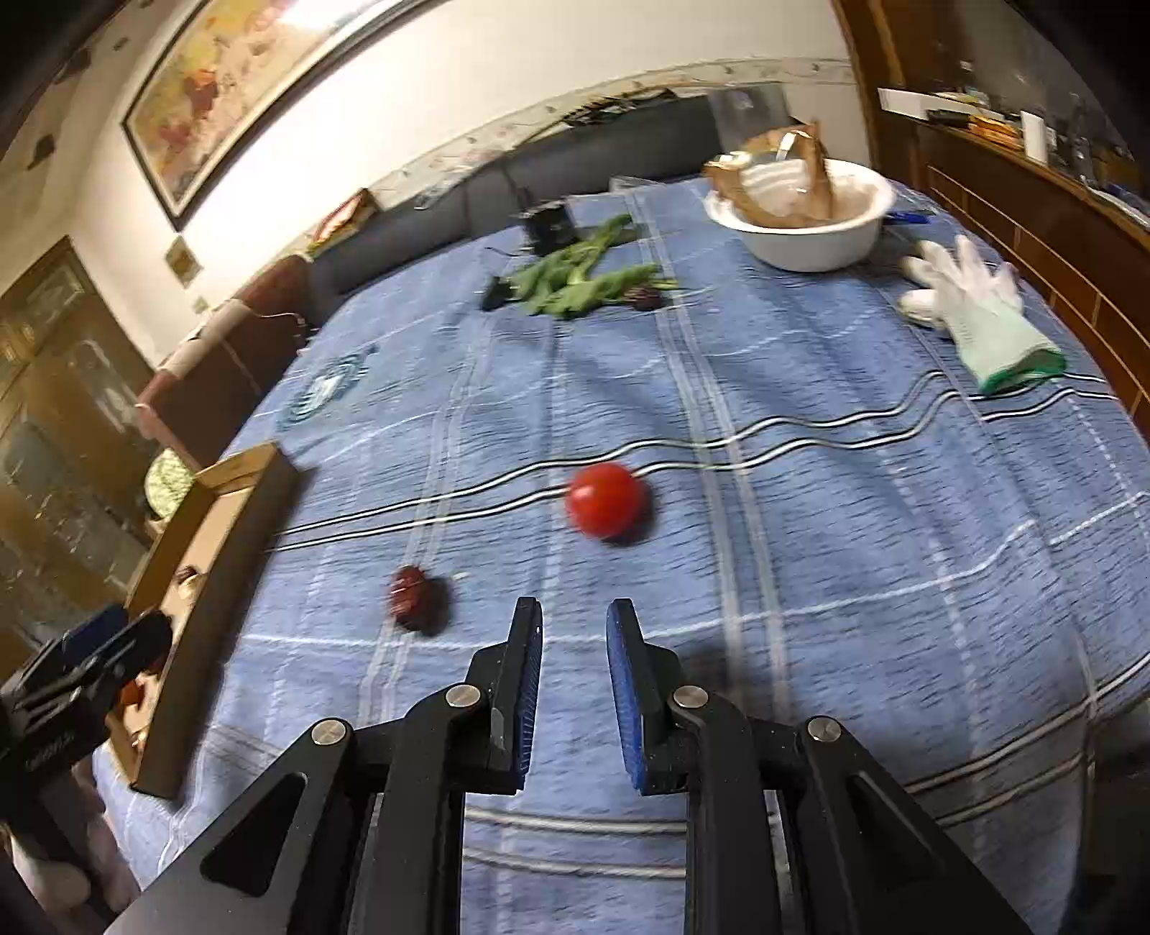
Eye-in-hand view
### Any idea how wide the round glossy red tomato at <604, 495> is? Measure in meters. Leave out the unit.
0.031

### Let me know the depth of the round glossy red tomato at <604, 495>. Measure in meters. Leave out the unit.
0.171

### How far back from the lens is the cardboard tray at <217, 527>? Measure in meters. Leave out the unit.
0.342

